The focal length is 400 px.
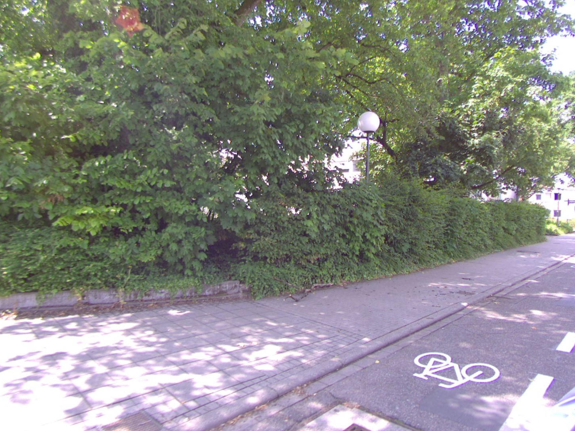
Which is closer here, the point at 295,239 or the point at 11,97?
the point at 11,97

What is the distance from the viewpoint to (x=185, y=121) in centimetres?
636

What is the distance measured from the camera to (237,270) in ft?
21.9

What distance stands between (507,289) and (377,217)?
2.91m

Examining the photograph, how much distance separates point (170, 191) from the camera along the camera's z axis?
6.82 metres

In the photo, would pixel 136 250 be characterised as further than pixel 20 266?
Yes

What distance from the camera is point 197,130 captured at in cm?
671

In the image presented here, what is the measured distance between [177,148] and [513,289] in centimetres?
731

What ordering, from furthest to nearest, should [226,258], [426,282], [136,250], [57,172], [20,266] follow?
[426,282] → [226,258] → [136,250] → [57,172] → [20,266]

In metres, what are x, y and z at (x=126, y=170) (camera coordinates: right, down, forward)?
(-2.57, -0.69, 6.13)

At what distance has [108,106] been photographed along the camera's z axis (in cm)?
500

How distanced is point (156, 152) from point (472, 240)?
38.4ft

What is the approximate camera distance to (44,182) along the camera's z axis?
4975mm

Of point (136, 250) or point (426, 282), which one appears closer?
point (136, 250)

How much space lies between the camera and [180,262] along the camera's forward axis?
6235 mm

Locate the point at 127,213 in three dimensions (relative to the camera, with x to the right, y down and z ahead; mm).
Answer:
(-2426, -29, 5812)

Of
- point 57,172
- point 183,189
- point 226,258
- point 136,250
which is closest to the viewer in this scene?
point 57,172

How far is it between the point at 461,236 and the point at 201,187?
33.2ft

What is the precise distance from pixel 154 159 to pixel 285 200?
239cm

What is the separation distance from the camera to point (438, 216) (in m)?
11.6

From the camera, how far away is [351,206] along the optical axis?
8251mm

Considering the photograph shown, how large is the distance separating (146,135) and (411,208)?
6.90 m

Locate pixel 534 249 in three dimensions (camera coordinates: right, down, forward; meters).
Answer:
(9.89, 1.32, 17.21)
